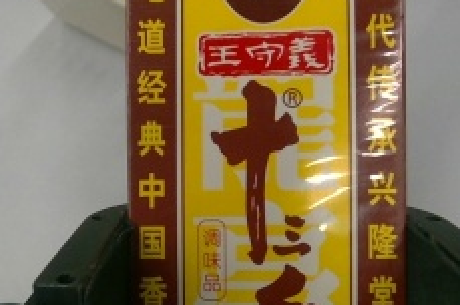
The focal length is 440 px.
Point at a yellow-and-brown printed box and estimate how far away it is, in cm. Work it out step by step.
Position in the image: (268, 149)
Endpoints: (129, 177), (404, 177)
Size in pixels = 404 − 129 = 275 px
Real size ≈ 5.2 cm
Depth = focal length × real size / size in pixels = 440 × 5.2 / 275 = 8.3 cm
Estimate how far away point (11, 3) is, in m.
0.314
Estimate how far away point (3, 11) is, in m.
0.312
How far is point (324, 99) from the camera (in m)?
0.081
